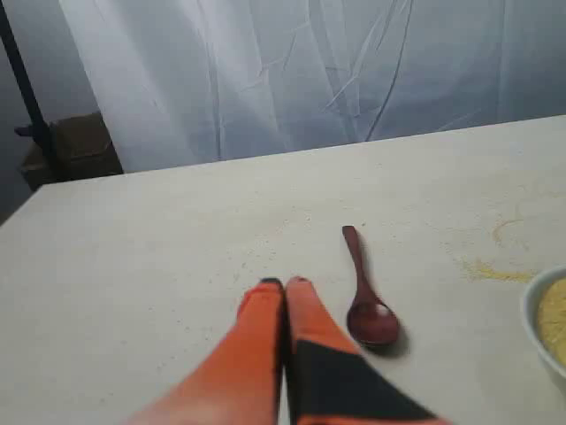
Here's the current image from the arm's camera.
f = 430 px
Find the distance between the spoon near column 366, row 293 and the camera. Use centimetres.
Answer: 38.4
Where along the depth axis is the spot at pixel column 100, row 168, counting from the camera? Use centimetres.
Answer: 87.8
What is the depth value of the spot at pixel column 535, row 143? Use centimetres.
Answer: 59.9
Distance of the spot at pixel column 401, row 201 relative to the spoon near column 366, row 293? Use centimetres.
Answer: 17.2
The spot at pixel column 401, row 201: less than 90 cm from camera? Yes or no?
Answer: Yes
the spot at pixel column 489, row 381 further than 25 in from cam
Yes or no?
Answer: No
